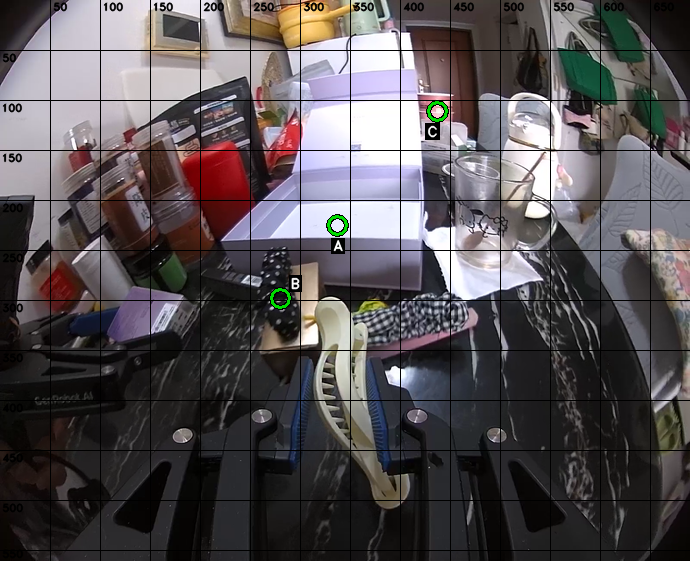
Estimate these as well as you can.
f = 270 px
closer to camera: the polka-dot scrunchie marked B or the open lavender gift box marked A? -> The polka-dot scrunchie
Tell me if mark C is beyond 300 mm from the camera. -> Yes
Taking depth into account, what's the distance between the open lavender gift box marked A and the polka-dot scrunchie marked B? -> 212 mm
